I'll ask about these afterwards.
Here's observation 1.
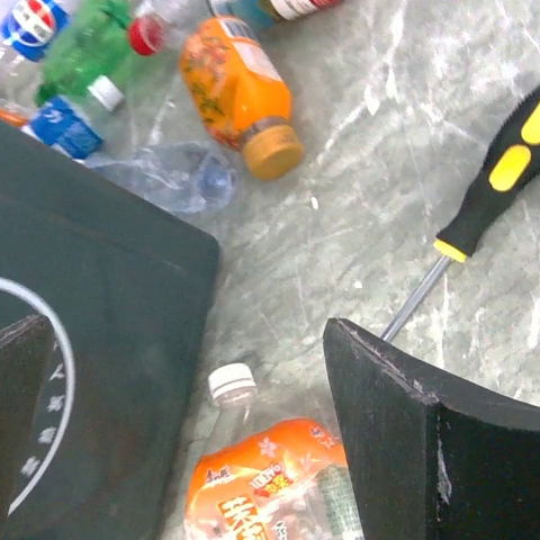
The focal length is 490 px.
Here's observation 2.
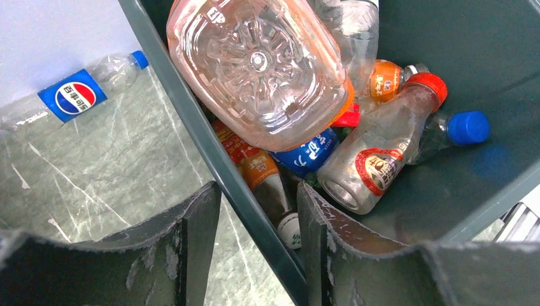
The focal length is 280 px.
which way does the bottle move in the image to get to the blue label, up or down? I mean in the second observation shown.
Up

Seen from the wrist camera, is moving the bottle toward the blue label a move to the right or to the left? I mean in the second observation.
Left

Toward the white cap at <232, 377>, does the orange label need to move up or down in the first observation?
Up

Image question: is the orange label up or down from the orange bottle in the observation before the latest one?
Down

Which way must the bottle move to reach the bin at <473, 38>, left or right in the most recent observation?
Right

